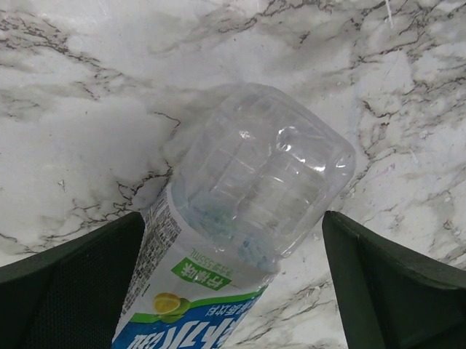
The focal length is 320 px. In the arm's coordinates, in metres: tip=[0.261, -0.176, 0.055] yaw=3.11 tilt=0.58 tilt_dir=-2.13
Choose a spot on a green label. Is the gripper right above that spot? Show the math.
Green label: at (187, 270)
Going straight down, the gripper lands at: (212, 184)
Gap right in the picture ≈ -0.024 m
Gap up in the picture ≈ -0.015 m
Picture right, in the arm's axes = (cos(yaw), sin(yaw)) = (cos(3.11), sin(3.11)) = (-1.000, 0.032)
Picture up, in the arm's axes = (-sin(yaw), cos(yaw)) = (-0.032, -1.000)
Move = gap right * picture right + gap up * picture up = -0.024 * (-1.000, 0.032) + (-0.015) * (-0.032, -1.000) = (0.024, 0.014) m
Goal = tip + move = (0.261, -0.176) + (0.024, 0.014) = (0.285, -0.162) m
Length of the move = sqrt(0.024^2 + 0.014^2) = 0.028 m
Lined up (within 0.02 m)? 0.028 >= 0.02, so no
